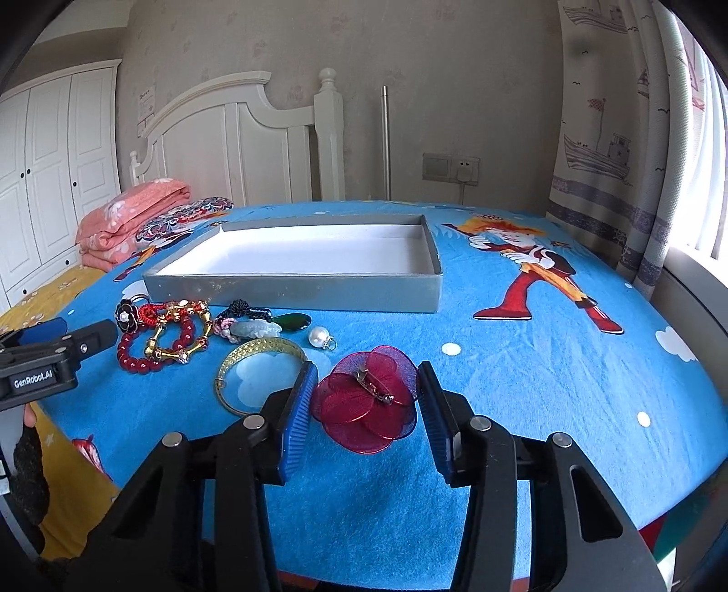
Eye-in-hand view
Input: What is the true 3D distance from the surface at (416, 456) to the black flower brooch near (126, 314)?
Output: 24.1 centimeters
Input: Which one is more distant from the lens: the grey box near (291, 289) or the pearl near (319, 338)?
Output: The grey box
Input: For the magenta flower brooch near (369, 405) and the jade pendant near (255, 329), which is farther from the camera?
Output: The jade pendant
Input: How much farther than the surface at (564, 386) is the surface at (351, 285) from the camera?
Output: 6.5 centimeters
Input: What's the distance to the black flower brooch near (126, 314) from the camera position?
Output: 17.4 centimeters
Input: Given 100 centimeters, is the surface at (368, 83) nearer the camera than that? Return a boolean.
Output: True
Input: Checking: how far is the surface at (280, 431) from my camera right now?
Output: 6.9 centimeters
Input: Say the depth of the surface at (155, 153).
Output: 108.1 centimeters
